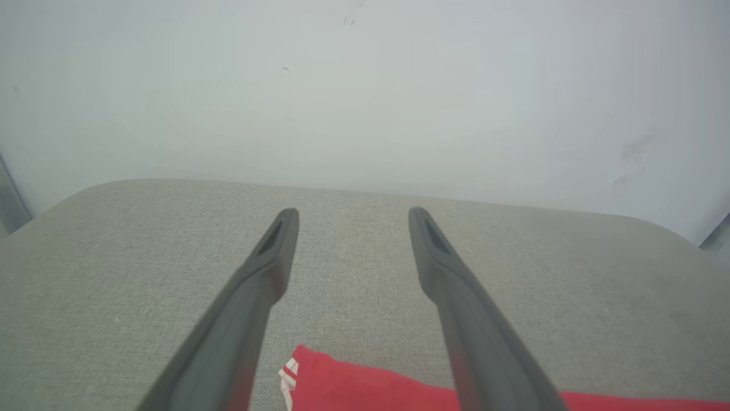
The estimated depth of the spot at x=111, y=301 from the camera is 23.6 cm.
The spot at x=598, y=258 appears at a camera distance of 38.9 cm.
The z-distance from the camera to the spot at x=132, y=290 is 24.8 cm.
From the spot at x=260, y=49 to the spot at x=132, y=290 it is 43.0 cm.
distance from the spot at x=333, y=353 to the spot at x=125, y=113 is roughly 61.5 cm
